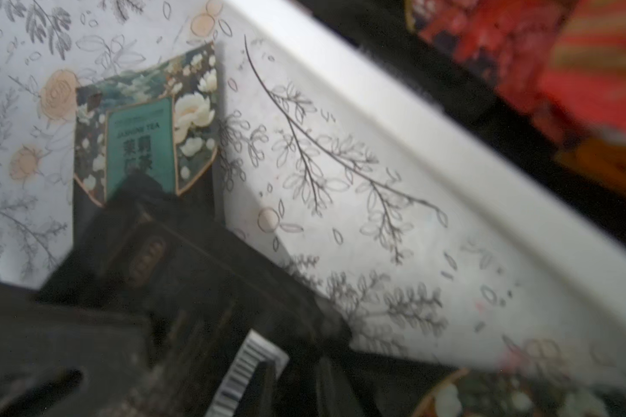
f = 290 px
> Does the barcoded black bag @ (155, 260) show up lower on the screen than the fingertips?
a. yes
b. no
b.
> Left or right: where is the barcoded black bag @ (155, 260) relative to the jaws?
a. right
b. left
b.
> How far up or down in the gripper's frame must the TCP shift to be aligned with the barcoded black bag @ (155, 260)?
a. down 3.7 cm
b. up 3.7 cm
b.
